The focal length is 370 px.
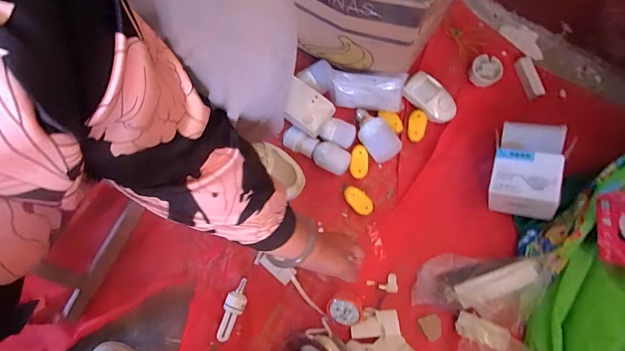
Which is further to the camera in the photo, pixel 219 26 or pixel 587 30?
pixel 587 30

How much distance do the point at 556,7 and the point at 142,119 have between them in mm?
820

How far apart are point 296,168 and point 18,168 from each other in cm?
52.8

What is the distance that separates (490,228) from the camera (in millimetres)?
684

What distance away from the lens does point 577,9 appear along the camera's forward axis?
0.71 m

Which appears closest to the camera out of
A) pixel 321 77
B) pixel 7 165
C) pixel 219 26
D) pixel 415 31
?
pixel 7 165

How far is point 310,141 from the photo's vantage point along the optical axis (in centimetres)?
67.2

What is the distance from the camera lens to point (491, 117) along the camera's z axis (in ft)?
2.42

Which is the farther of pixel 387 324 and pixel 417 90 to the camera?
pixel 417 90

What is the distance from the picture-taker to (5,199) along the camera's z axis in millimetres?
186

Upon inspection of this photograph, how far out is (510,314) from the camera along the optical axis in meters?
0.62

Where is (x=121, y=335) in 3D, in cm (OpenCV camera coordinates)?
(-32.7, 27.5, 62.9)

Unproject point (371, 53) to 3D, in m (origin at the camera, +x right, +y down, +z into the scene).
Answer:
(0.095, -0.200, 0.609)

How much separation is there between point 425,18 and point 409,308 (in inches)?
18.44

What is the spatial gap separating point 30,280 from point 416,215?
2.264 feet

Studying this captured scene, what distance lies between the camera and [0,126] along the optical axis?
0.410 ft

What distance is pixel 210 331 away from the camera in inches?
24.25

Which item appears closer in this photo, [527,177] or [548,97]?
[527,177]

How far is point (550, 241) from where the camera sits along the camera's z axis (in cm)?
63.0

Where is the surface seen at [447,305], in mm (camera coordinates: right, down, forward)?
(231, 223, 642)

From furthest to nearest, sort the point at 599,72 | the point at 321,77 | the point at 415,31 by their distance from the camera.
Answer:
1. the point at 599,72
2. the point at 321,77
3. the point at 415,31

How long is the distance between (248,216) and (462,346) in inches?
18.09

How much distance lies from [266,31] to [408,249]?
0.50 metres
